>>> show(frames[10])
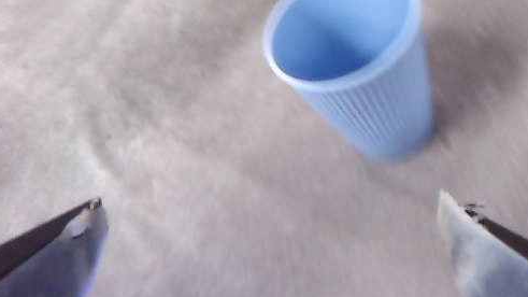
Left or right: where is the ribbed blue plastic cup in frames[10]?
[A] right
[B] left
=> [A]
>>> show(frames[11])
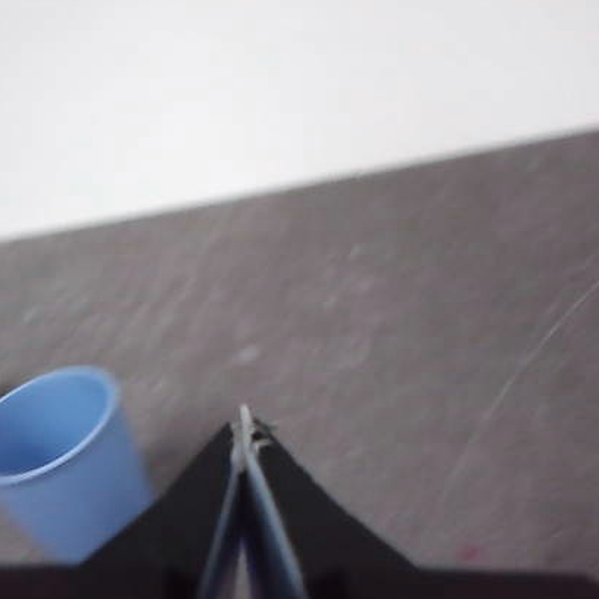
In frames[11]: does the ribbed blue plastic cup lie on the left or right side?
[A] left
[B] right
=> [A]
